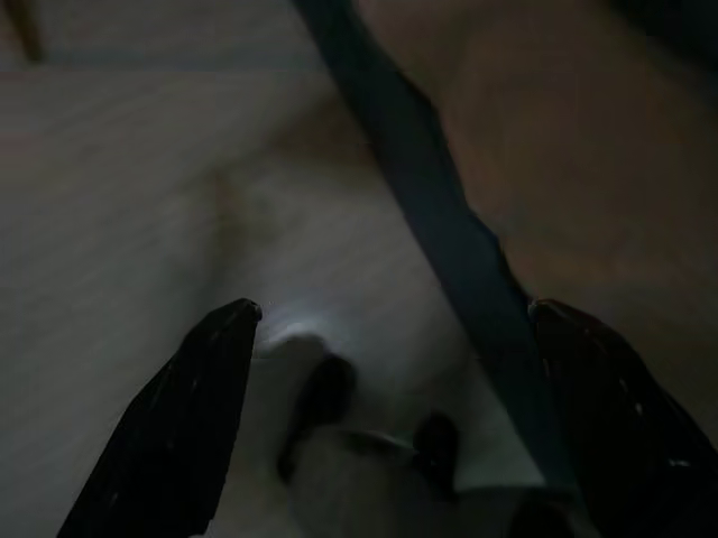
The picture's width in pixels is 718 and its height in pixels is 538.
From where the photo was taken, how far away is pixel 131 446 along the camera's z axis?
67mm

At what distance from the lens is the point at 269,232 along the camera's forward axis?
2.187 feet

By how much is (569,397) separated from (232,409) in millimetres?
68

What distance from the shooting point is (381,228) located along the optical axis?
0.69 meters

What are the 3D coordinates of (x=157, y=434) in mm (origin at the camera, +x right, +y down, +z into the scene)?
(-31, 25, 69)

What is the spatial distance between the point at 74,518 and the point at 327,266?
0.60 meters

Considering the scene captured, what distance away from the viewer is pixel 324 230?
678 millimetres

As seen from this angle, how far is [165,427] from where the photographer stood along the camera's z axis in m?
0.07

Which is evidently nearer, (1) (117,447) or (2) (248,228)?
(1) (117,447)

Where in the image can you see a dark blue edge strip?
[439,247]

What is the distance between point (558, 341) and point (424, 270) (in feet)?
1.90

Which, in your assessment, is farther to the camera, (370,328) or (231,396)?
(370,328)

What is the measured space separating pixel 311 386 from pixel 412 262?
0.23 m

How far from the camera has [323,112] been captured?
0.77 m

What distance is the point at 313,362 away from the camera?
0.63 meters

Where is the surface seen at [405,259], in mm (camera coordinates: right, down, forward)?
(62, -13, 678)

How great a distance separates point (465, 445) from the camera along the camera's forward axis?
25.26 inches

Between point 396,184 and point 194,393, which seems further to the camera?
point 396,184
